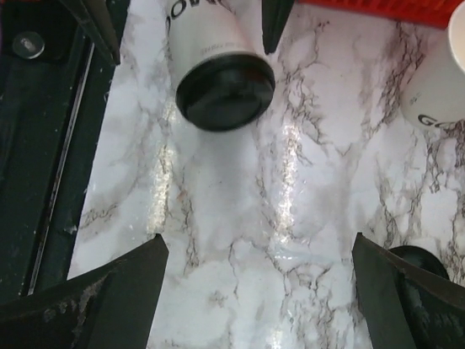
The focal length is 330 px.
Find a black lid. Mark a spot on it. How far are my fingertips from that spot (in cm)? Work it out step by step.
Where the fingertips would meet: pixel (258, 247), depth ≈ 14.9 cm
Black lid: pixel (225, 93), depth ≈ 24.4 cm
Ahead = object depth − fingertip depth = 24.4 − 14.9 = 9.5 cm
Right of the fingertips ≈ -2.8 cm
Down from the fingertips ≈ -10.2 cm
Distance = √(ahead² + right² + down²) = √(9.5² + (-2.8)² + (-10.2)²) = 14.2 cm
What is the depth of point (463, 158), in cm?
36.4
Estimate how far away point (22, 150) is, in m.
0.32
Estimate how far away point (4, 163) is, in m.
0.32
